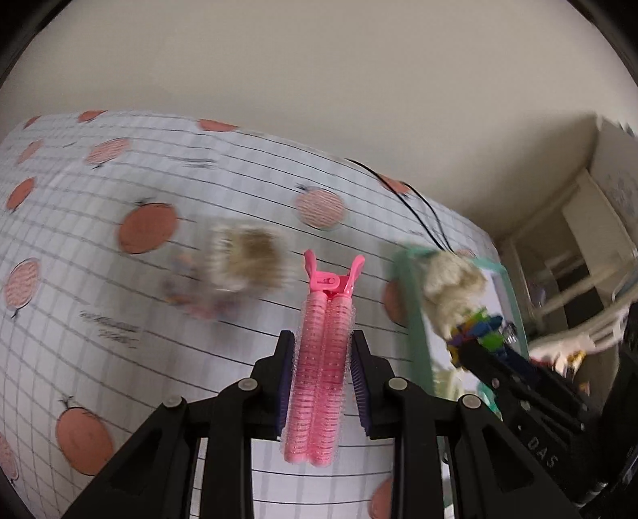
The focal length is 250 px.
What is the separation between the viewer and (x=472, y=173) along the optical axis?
1.250ft

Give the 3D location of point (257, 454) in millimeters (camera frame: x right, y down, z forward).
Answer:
(-47, 147, 141)

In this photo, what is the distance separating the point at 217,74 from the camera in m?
0.280

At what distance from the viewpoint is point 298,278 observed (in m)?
0.233

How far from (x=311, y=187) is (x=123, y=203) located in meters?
0.228

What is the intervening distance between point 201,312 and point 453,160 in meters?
0.442

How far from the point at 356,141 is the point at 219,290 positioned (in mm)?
327

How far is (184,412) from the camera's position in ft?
0.192

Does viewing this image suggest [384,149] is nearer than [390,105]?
No

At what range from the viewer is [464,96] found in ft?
0.884

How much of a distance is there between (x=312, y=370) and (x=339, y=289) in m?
0.041

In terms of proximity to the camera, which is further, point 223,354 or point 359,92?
point 359,92

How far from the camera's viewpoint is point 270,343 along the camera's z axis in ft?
0.632

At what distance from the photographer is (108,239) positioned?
0.180 m

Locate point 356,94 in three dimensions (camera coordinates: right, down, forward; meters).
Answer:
(0.056, -0.246, 0.308)

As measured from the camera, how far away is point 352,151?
0.391 metres

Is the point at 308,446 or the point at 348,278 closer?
the point at 308,446

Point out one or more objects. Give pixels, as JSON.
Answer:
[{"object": "tablecloth", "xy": [97, 247]}]
